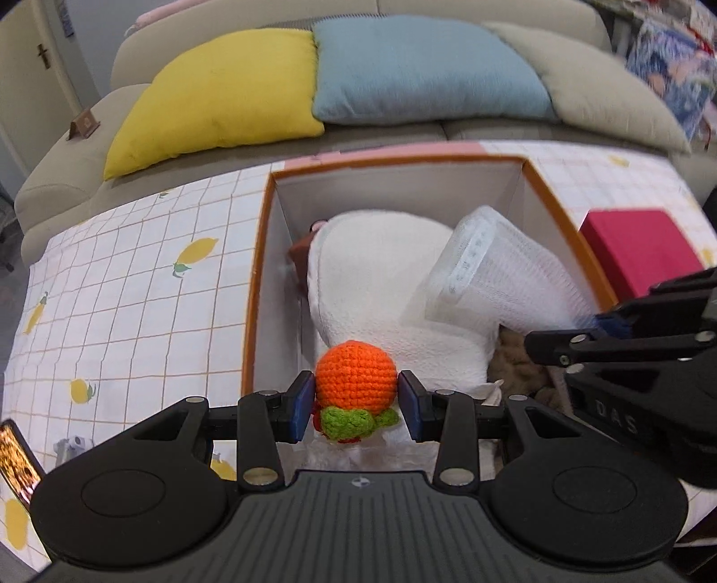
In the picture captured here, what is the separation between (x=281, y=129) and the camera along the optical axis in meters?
0.450

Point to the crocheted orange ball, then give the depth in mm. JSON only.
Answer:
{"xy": [356, 381], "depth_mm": 142}

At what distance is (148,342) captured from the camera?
30.2 cm

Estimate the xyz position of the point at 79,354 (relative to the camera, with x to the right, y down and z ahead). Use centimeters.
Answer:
(-34.6, 6.6, 30.0)

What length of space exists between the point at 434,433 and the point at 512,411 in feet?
0.092

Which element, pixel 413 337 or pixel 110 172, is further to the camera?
pixel 110 172

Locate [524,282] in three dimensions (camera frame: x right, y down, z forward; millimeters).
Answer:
(81, -9, 152)

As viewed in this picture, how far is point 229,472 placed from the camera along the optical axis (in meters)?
0.231

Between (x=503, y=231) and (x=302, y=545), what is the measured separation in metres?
0.161

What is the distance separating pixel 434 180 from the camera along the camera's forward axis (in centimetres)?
26.1

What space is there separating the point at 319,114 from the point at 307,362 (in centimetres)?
37.0

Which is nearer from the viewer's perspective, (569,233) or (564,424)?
(564,424)

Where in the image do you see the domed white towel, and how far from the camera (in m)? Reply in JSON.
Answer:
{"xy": [385, 278], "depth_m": 0.205}

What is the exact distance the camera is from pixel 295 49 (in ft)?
1.645

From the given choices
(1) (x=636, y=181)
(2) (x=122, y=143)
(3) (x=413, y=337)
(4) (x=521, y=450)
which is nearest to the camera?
(4) (x=521, y=450)

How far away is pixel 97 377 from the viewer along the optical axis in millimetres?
282

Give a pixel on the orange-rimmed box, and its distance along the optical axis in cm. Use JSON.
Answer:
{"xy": [257, 269], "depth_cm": 19.3}

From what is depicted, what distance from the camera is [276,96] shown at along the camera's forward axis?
43.5cm

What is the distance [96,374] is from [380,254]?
1.113ft

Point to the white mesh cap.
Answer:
[497,274]

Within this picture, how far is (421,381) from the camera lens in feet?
0.588
